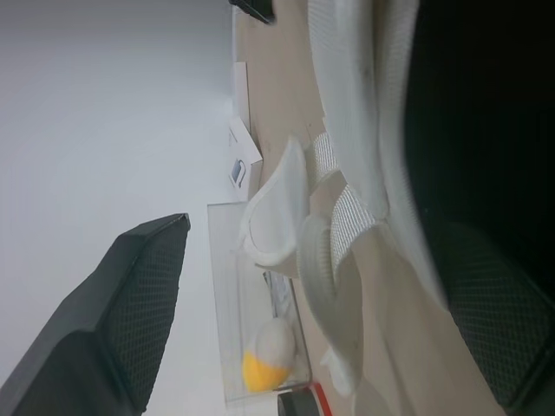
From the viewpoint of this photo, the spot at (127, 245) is 0.071m away.
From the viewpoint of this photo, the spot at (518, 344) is 0.063m away.
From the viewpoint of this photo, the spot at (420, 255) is 0.079m away.
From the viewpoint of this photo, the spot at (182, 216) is 0.095m away.
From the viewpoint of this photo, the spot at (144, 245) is 0.070m away.
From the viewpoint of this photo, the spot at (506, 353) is 0.066m away.
